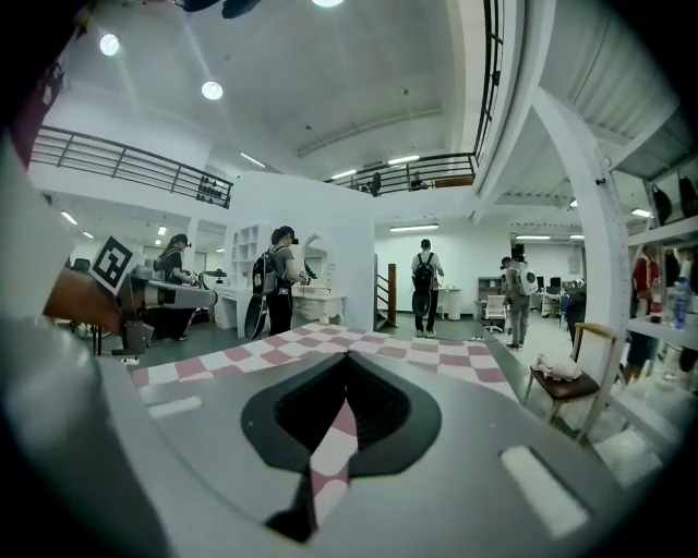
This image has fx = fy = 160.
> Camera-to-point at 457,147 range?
About 3.70 m.
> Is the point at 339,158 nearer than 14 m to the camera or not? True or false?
true
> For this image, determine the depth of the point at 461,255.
I'd say 3.61 m.
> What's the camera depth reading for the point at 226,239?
Looks like 3.64 m.
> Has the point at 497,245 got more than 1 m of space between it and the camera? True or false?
true
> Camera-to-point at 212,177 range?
Somewhere near 3.59 m.
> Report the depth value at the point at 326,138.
I'd say 4.99 m.
